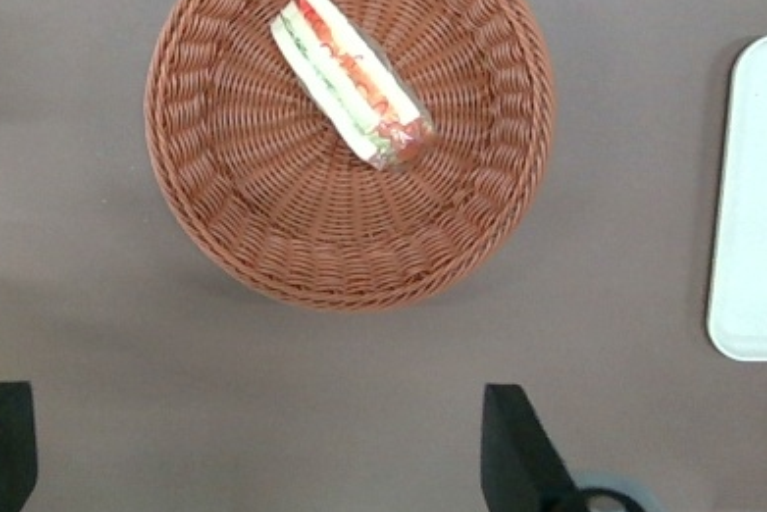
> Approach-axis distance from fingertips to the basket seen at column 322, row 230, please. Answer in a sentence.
The along-axis distance from the fingertips to the basket works out to 0.431 metres.
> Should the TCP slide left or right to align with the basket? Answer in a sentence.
Relative to the gripper, the basket is on the right.
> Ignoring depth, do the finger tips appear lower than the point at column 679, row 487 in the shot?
No.
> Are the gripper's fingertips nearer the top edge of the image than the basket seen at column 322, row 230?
No.
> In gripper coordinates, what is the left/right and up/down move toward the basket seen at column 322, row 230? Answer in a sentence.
To center the basket seen at column 322, row 230 on the tool axis, the gripper moves 0.016 metres right and 0.082 metres down.
